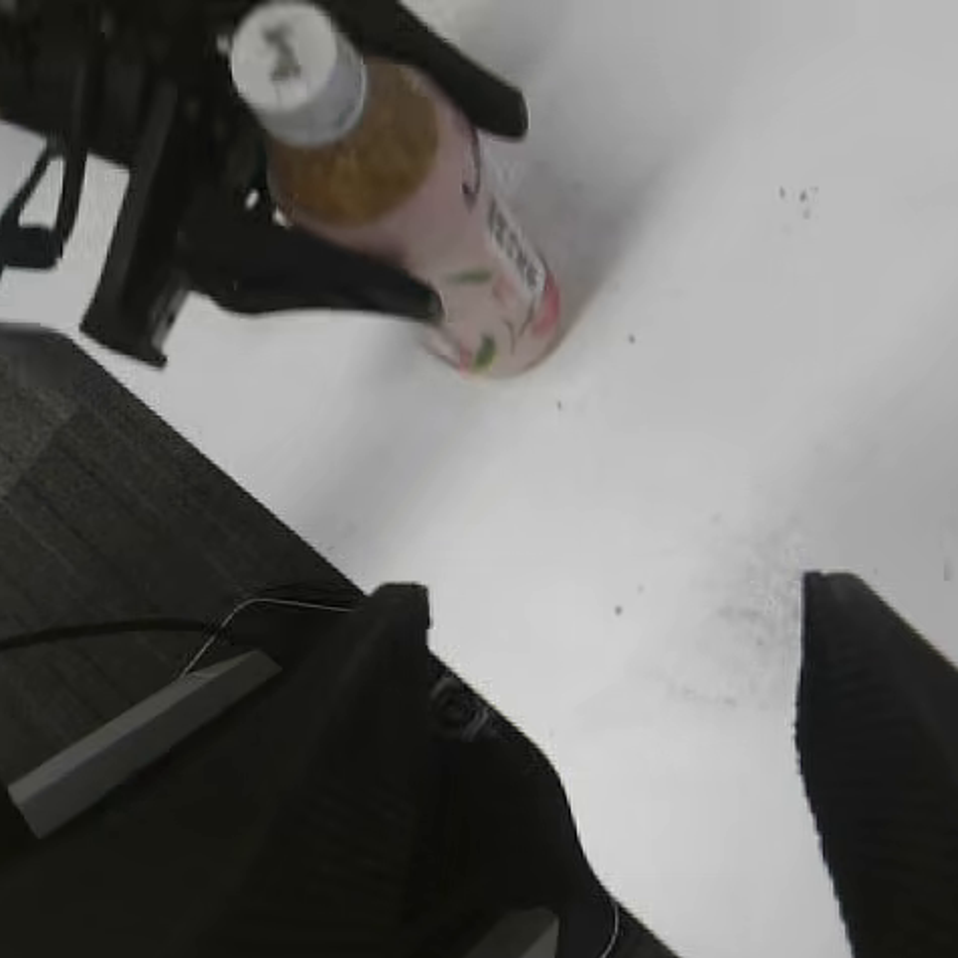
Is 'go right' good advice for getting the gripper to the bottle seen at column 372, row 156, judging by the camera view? No.
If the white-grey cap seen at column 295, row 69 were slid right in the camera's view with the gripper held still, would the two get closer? Yes.
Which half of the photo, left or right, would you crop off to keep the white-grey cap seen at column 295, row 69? Right.
